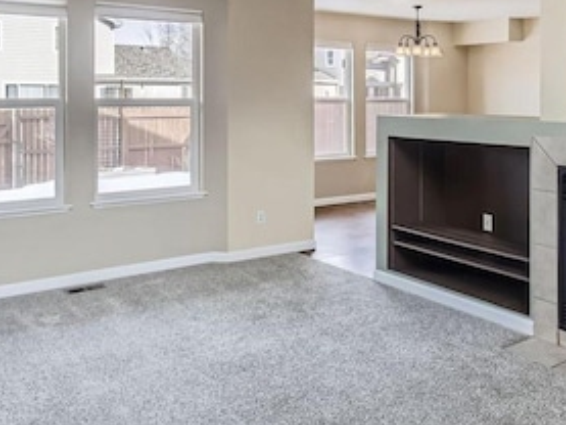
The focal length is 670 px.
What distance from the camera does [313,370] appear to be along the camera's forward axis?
354 centimetres

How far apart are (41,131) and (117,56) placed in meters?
0.82

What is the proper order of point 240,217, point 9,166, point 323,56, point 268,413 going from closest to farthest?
point 268,413 < point 9,166 < point 240,217 < point 323,56

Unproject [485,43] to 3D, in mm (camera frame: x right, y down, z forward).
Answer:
(2965, -2470, 9514)

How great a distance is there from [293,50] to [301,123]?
674 millimetres

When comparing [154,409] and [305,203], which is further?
[305,203]

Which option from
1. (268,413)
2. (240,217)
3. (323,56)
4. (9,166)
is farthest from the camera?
(323,56)

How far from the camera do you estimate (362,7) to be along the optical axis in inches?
312

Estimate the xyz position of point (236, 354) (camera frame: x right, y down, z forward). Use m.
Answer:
(-0.25, 0.75, 3.77)

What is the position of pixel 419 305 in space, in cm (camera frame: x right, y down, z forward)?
(92, 60, 460)

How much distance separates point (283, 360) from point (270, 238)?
2.47 m

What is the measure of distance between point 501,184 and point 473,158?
11.4 inches

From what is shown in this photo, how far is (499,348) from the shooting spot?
3.82 m

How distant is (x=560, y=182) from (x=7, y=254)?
3.73 metres

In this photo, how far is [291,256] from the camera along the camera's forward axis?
237 inches

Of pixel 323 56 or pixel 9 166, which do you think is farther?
pixel 323 56

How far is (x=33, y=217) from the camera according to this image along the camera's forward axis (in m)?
4.99

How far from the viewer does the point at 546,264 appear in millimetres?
3866

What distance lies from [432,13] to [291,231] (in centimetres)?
400

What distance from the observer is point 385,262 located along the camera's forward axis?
5.15 meters

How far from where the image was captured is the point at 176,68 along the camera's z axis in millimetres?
5569

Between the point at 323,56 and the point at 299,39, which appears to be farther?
the point at 323,56

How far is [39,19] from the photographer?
191 inches
